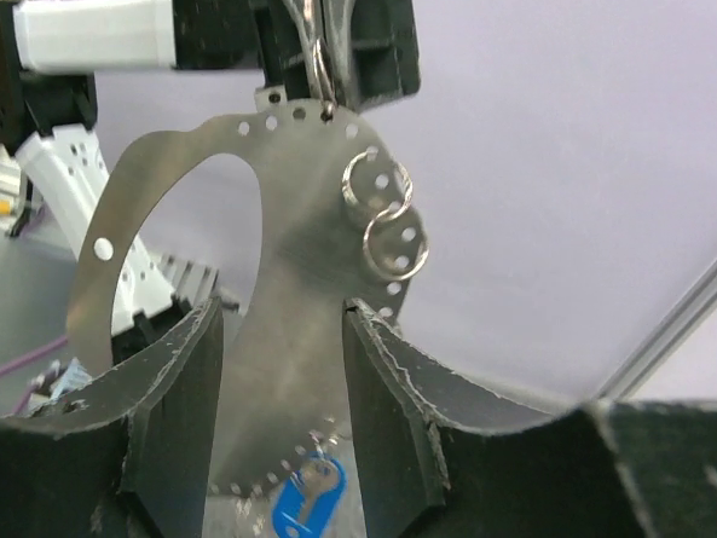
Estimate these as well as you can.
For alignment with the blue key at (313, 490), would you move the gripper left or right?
That's right.
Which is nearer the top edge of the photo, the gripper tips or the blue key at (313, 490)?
The gripper tips are closer to the top edge than the blue key at (313, 490).
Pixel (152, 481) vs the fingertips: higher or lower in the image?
Pixel (152, 481) is lower in the image.
